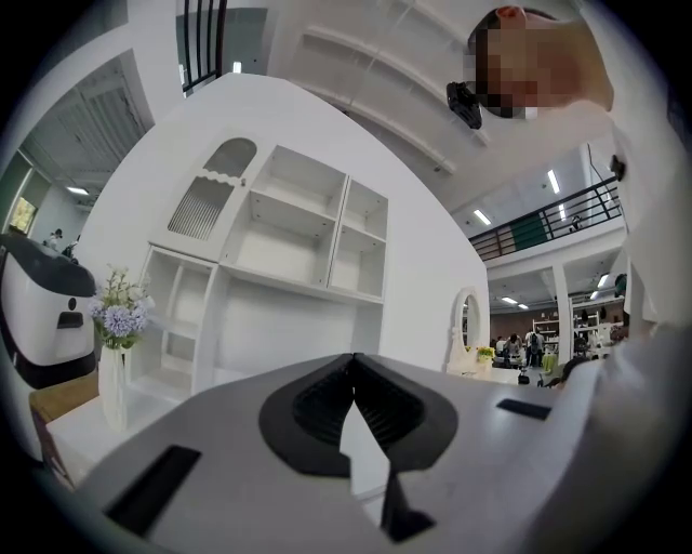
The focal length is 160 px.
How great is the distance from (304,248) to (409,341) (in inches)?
36.31

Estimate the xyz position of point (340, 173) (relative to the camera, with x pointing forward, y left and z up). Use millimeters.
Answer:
(794, 50, 551)

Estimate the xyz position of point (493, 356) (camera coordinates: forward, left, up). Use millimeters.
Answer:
(1243, -1478, -829)

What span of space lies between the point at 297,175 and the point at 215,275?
700 mm

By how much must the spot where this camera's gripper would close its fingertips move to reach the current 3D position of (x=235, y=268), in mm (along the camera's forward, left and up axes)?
(380, 397, 77)

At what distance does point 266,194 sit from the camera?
0.58 m

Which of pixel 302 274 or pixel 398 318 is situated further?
pixel 398 318

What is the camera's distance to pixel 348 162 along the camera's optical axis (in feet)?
3.80

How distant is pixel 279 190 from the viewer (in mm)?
853

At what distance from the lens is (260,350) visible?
2.286ft

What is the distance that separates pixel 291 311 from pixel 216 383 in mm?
502

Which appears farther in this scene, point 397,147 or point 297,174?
point 397,147

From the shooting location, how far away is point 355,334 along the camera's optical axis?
89.4cm

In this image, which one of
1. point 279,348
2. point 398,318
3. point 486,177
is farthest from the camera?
point 486,177

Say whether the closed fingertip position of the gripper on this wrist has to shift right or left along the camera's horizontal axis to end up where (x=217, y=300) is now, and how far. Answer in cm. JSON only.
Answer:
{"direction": "left", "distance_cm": 50.5}

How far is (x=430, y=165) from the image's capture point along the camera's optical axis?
4.44 meters

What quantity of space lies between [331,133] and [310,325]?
1.56 metres

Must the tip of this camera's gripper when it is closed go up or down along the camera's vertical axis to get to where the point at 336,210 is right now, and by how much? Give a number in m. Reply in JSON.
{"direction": "up", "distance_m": 0.366}

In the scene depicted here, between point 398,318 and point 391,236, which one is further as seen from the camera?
point 391,236

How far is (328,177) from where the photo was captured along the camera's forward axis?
831 mm

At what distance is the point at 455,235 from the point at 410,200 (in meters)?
0.77

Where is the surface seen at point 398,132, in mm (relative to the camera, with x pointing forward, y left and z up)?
(3718, -1422, 4159)

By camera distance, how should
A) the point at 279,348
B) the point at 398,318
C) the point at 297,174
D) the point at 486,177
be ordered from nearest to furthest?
the point at 279,348 < the point at 297,174 < the point at 398,318 < the point at 486,177

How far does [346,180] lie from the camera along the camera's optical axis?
2.581 feet

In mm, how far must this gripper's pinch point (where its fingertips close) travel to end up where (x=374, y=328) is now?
693

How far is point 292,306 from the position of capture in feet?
2.66

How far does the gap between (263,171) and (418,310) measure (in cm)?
129.1
